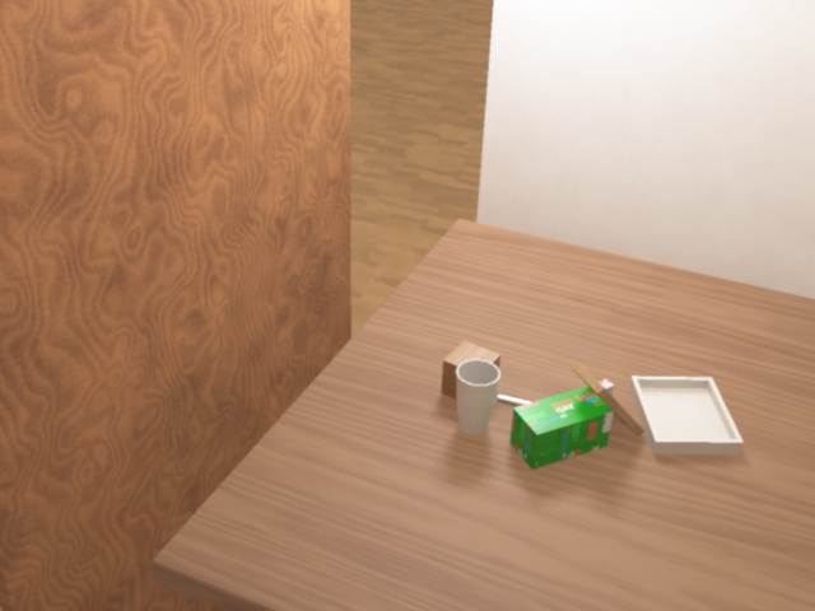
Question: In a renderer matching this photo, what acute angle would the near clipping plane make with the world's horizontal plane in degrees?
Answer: 57

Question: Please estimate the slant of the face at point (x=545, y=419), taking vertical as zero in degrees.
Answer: 90

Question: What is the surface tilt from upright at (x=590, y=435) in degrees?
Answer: 0

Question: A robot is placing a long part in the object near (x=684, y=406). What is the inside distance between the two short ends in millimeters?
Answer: 108

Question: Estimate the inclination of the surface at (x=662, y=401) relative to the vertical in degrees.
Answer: 90

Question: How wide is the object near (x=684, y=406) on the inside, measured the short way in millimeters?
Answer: 87

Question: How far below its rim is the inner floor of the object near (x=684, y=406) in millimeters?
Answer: 13

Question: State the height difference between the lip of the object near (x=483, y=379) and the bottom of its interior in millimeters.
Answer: 73

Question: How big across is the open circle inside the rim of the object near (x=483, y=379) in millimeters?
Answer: 45

